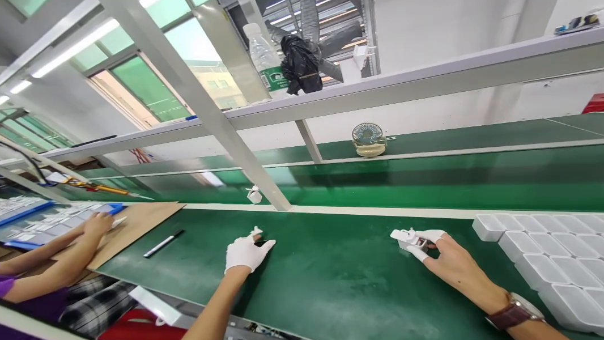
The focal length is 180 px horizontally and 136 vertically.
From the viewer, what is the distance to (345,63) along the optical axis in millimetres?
373

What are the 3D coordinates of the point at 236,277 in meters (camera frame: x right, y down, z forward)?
(-0.142, 0.314, 0.402)

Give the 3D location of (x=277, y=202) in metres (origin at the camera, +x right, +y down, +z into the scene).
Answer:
(-0.085, 0.158, 0.652)

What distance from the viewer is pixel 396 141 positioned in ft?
7.744

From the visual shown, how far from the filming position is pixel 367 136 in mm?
892

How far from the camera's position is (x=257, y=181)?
1.932 ft

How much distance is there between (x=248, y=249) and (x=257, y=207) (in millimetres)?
286

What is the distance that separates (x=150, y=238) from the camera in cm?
84.3

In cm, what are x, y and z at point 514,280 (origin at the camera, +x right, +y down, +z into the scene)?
(39.9, 27.6, 26.7)

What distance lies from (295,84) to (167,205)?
1160 millimetres

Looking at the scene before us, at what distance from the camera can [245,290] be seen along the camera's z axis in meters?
0.434

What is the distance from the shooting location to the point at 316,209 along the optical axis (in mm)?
620

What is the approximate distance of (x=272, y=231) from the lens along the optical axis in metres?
0.615

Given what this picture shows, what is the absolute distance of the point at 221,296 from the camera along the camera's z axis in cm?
37.6
